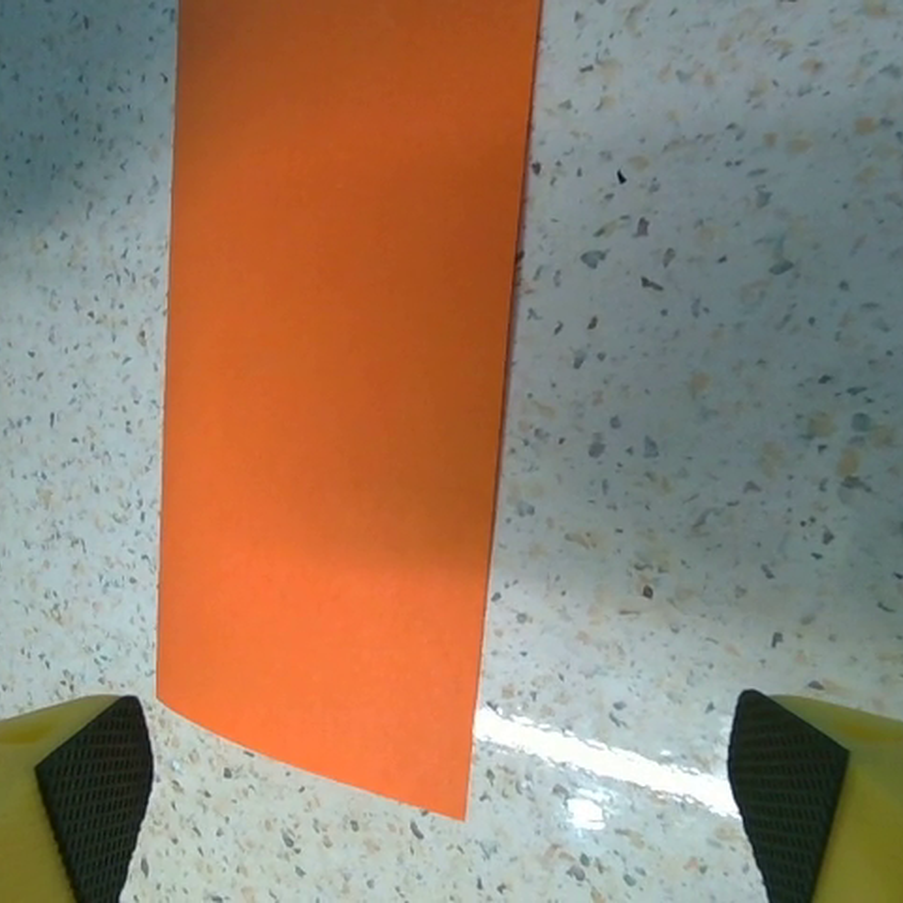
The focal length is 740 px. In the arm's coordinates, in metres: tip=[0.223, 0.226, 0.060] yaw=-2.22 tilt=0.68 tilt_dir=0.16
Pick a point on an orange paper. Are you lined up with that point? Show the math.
Orange paper: at (354, 130)
Spot straight below the gripper: (581, 639)
Offset right in the image ≈ -0.049 m
Offset up in the image ≈ 0.105 m
Image right, in the arm's axes = (cos(yaw), sin(yaw)) = (cos(-2.22), sin(-2.22)) = (-0.605, -0.797)
Image up, in the arm's axes = (-sin(yaw), cos(yaw)) = (0.797, -0.605)
Move = offset right * image right + offset up * image up = -0.049 * (-0.605, -0.797) + 0.105 * (0.797, -0.605) = (0.113, -0.024) m
Target = tip + move = (0.223, 0.226) + (0.113, -0.024) = (0.336, 0.202) m
Length of the move = sqrt(0.113^2 + (-0.024)^2) = 0.116 m
Lined up (within 0.02 m)? 0.116 >= 0.02, so no
